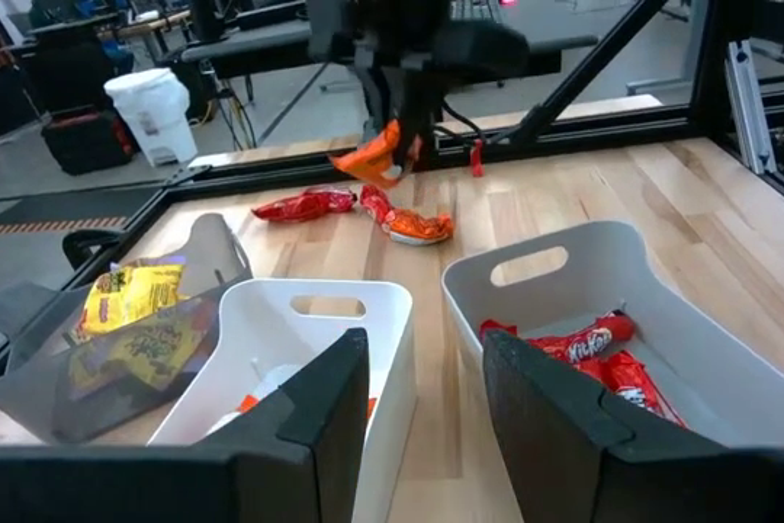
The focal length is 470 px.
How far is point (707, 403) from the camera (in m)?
0.278
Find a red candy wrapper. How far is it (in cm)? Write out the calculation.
Location: (324, 201)
Endpoints: (257, 216), (353, 194)
Apparent size = sqrt((353 - 257)**2 + (216 - 194)**2) = 98 px
Real size ~ 11.8 cm
Depth = focal length * real size / apparent size = 470 * 11.8 / 98 = 56.6 cm
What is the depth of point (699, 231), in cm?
42.4
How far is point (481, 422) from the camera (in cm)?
30.3
